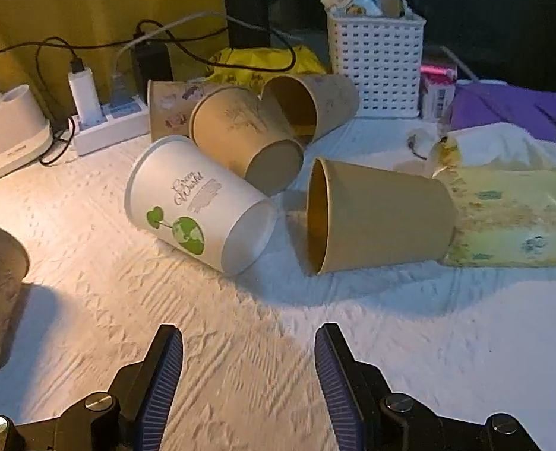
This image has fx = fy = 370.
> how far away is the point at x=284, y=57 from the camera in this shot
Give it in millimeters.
Roughly 378mm from the viewpoint.
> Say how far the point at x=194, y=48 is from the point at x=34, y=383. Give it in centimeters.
The distance is about 38.0cm.
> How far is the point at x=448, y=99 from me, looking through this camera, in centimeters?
35.7cm from the camera.
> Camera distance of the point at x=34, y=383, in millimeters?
The camera is 167mm from the point at x=34, y=383.
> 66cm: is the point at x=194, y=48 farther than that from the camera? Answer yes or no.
no
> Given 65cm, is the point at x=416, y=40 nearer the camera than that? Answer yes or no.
yes
